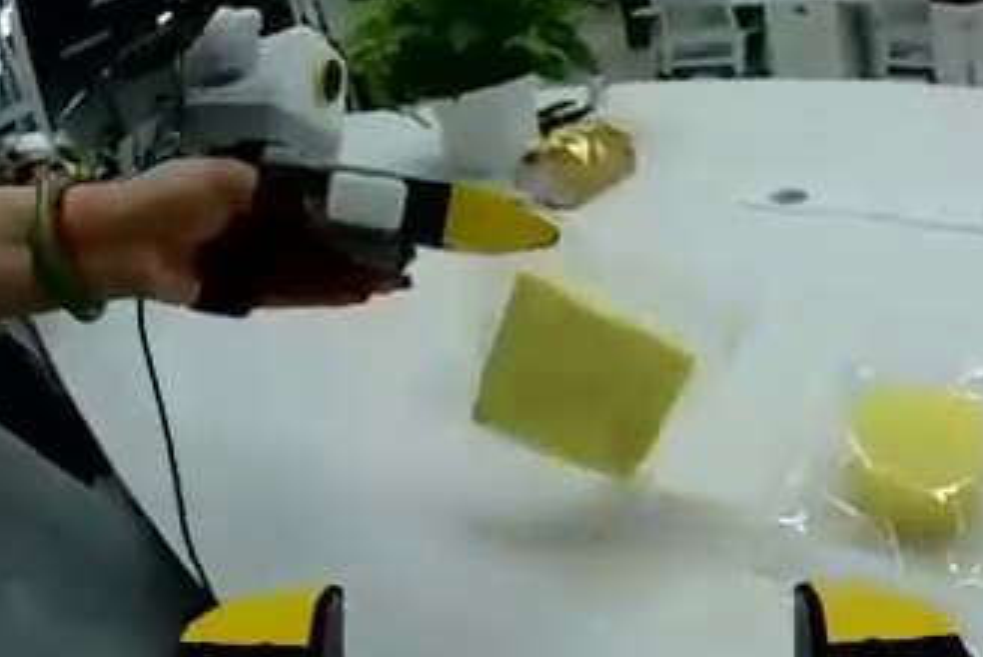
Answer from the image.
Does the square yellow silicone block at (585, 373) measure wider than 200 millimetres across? no
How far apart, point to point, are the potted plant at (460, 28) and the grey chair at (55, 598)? 708 millimetres
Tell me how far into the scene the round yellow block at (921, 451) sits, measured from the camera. 258 millimetres
